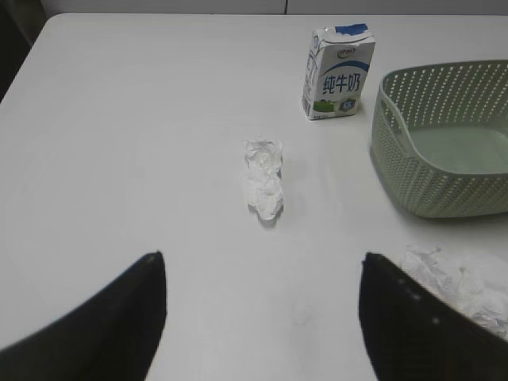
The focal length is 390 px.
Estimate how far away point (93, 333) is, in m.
0.076
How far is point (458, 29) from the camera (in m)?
0.637
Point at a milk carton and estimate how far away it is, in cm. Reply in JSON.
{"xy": [339, 71], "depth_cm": 44.7}
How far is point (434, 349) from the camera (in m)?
0.074
